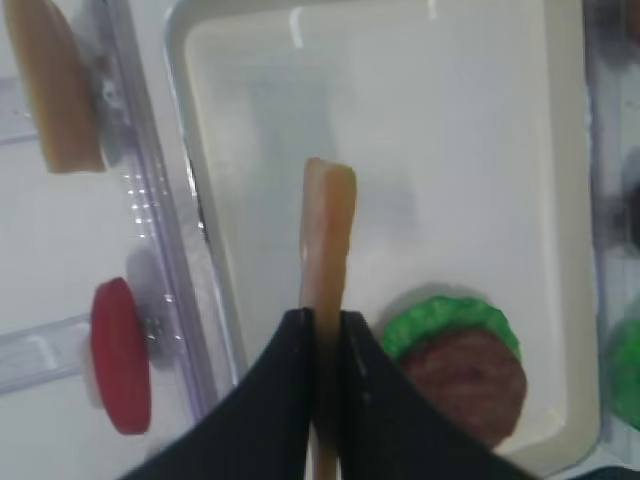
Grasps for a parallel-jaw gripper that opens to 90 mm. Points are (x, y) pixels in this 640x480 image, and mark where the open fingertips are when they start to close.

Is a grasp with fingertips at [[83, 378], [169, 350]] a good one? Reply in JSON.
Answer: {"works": true}

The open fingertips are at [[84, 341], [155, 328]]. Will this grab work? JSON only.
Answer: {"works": true}

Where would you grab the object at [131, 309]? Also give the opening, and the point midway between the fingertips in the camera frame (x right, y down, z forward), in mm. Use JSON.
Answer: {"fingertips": [[81, 365], [165, 342]], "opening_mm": 41, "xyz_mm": [-99, 69, 249]}

